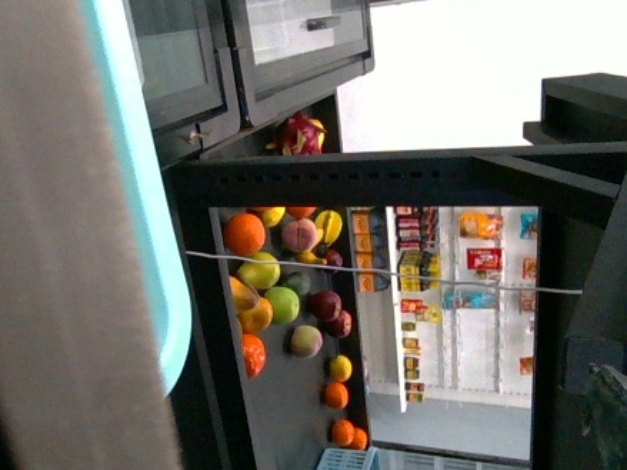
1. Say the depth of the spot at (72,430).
7.3 cm from the camera.
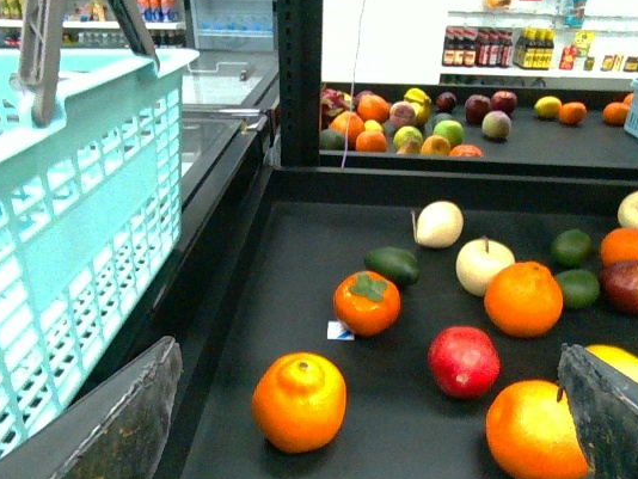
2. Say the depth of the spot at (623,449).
7.9 cm from the camera.
